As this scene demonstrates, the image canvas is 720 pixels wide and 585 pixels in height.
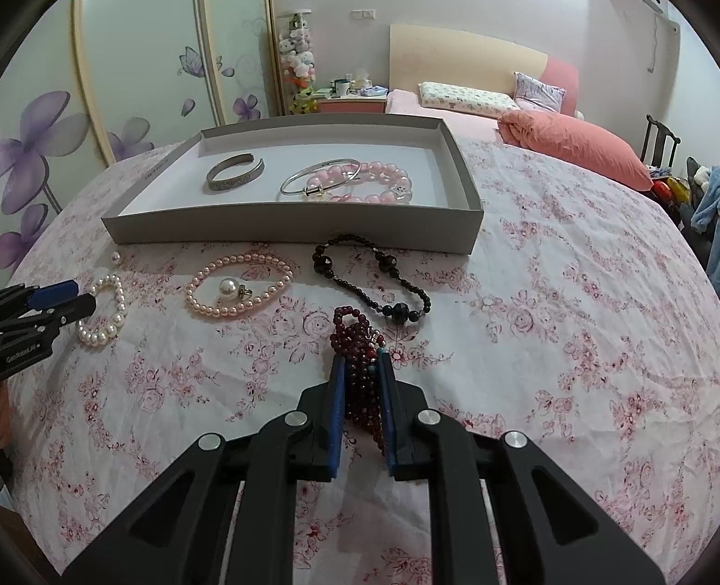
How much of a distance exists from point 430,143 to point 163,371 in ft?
1.09

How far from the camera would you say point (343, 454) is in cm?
10.4

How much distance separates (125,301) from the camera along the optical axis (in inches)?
6.27

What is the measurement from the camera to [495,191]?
0.761ft

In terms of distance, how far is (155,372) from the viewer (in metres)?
0.13

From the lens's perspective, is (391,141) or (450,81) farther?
(450,81)

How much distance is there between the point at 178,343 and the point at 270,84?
2297 mm

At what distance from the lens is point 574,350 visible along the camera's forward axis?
0.13 meters

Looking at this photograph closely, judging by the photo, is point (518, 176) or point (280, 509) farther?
point (518, 176)

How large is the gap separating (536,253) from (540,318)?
0.06m

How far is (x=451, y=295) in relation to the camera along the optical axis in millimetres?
156

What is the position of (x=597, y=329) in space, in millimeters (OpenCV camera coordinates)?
(153, 24, 134)

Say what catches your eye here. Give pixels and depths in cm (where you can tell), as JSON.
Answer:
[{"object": "wardrobe", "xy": [133, 87]}, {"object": "thin silver bangle", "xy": [317, 177]}, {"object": "black bead bracelet", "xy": [399, 312]}, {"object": "grey tray", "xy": [294, 230], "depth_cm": 17.5}, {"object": "pink pearl bracelet", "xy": [216, 312]}, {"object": "bed", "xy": [473, 127], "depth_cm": 120.2}]

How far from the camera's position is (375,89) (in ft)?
5.37

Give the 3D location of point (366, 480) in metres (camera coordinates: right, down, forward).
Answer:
(0.002, 0.076, 0.097)

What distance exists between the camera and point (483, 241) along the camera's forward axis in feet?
0.61

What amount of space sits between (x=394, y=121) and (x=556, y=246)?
22.7 centimetres

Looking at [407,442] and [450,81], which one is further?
[450,81]
